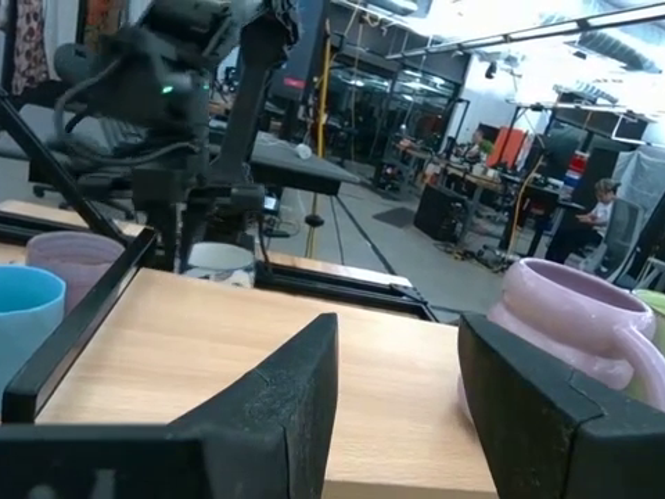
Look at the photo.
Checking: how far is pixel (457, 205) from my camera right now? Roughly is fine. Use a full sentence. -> In this image, the depth of pixel (457, 205) is roughly 4.07 meters.
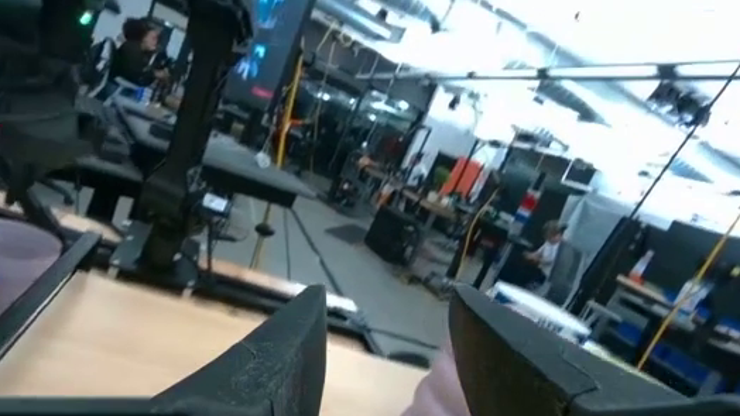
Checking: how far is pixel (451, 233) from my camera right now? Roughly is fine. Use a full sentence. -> In this image, the depth of pixel (451, 233) is roughly 4.30 meters.
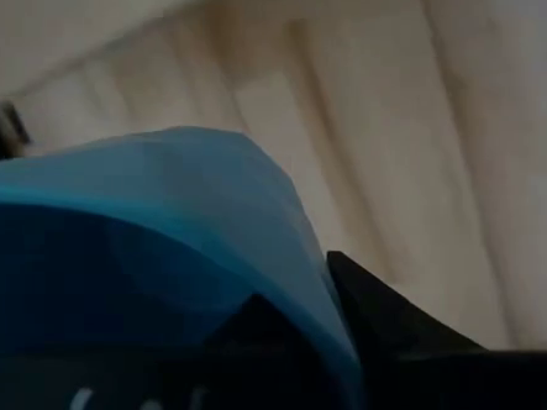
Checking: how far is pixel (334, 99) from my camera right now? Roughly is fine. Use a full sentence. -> In this image, the depth of pixel (334, 99) is roughly 0.26 meters.
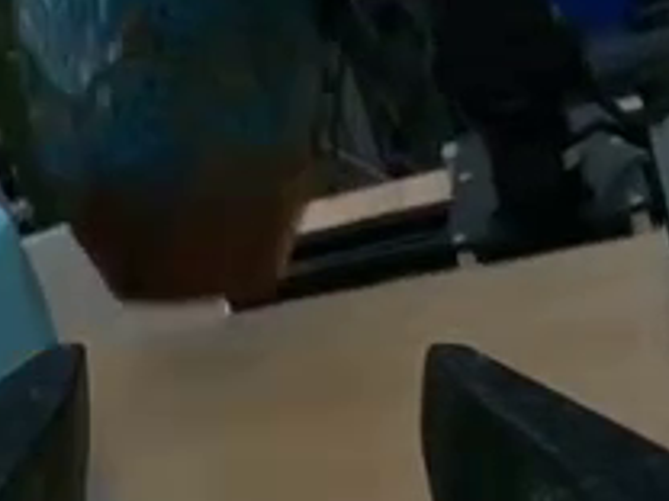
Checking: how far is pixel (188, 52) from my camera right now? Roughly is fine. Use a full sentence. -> In this image, the depth of pixel (188, 52) is roughly 0.29 meters.
